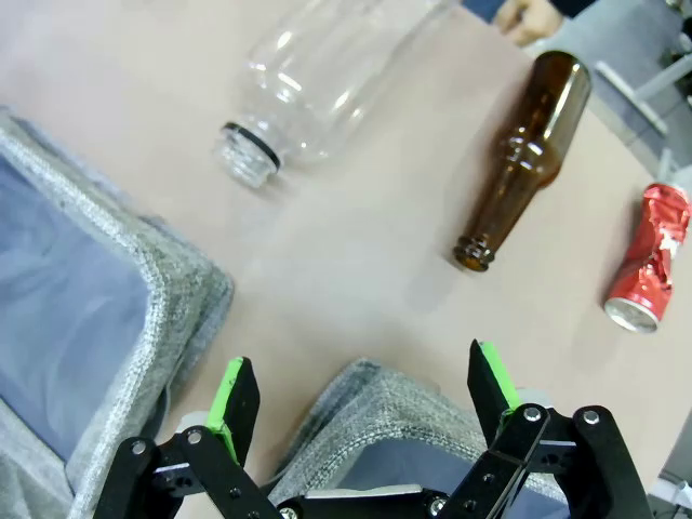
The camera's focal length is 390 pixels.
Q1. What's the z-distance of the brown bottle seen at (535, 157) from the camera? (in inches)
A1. Roughly 9.2 inches from the viewpoint.

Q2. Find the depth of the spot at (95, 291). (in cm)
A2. 22.4 centimetres, roughly.

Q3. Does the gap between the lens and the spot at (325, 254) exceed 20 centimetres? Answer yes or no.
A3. Yes.

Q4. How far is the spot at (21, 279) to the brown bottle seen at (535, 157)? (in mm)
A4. It comes to 372 millimetres.

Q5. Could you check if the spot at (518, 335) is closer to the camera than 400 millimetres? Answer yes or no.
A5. Yes.

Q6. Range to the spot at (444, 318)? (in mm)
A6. Somewhere near 258 millimetres.

